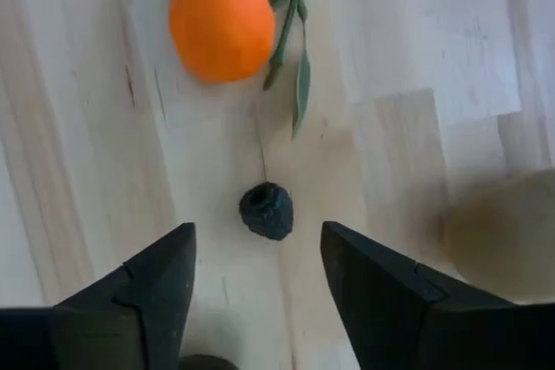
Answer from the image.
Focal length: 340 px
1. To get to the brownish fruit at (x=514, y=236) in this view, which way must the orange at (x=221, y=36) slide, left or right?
Right
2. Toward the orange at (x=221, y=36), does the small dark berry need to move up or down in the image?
Up
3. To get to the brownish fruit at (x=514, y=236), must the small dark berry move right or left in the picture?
Right
